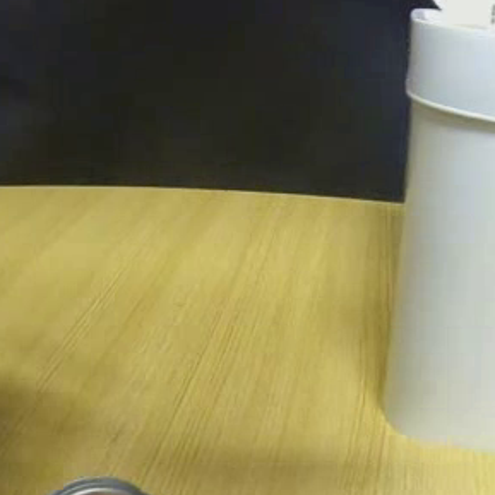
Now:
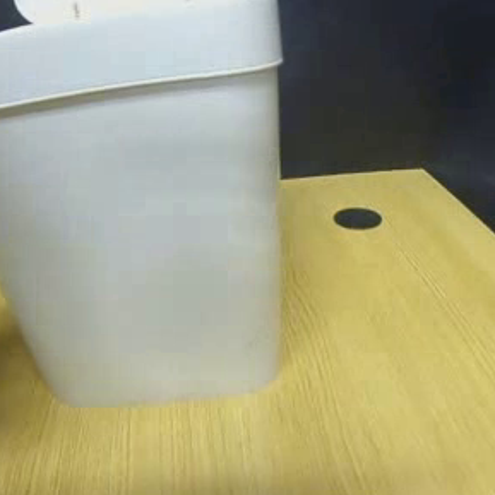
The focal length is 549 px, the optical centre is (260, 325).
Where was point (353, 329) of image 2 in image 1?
out of view
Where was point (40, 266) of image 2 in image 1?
[482, 299]
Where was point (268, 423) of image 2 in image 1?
out of view
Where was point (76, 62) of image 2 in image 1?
out of view
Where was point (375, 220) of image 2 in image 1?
out of view
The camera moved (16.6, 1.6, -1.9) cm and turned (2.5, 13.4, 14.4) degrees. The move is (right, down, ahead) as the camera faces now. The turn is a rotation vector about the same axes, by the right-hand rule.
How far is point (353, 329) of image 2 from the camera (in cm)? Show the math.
Same point in image 1: out of view, so can't triangulate
Estimated depth ≈ 41.3 cm
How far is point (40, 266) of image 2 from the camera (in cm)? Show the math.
Same point in image 1: (482, 299)
Lens distortion: too large to triangulate
Estimated depth ≈ 29.1 cm
